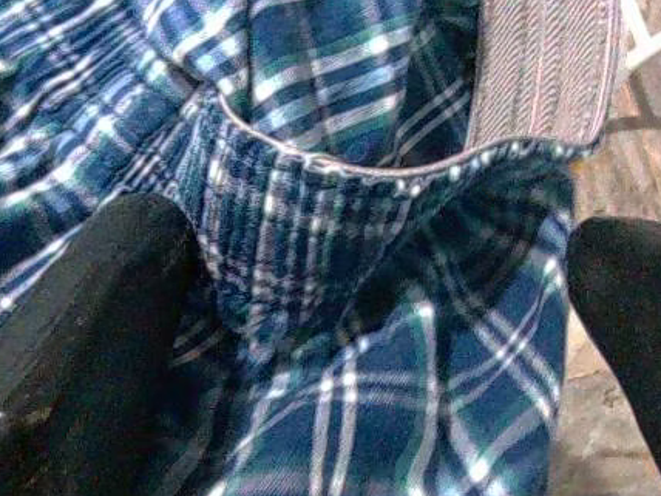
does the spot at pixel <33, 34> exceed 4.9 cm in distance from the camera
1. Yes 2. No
1.
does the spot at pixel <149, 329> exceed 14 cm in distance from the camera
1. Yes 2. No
2.
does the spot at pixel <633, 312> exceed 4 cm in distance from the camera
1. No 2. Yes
2.
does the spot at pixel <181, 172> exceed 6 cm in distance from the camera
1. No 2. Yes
2.
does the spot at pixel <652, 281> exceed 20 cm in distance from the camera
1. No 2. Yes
1.
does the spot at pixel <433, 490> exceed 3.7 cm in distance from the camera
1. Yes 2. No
1.
